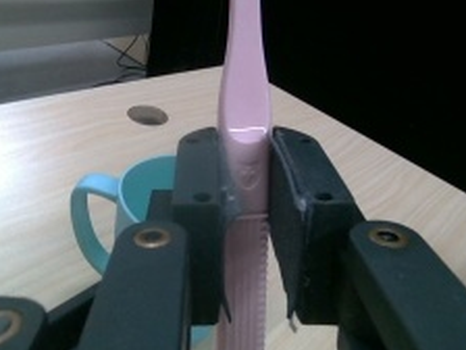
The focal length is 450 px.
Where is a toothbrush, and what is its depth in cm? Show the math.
Pixel: (248, 286)
Edges: (220, 137), (268, 137)
Size in pixels = 268 - 220 = 48 px
Real size: about 1.0 cm
Depth = focal length * real size / size in pixels = 450 * 1.0 / 48 = 9.4 cm
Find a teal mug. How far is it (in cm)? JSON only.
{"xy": [130, 188], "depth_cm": 27.4}
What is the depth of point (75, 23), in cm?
168.0
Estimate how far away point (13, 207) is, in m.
0.366
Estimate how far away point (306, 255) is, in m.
0.076
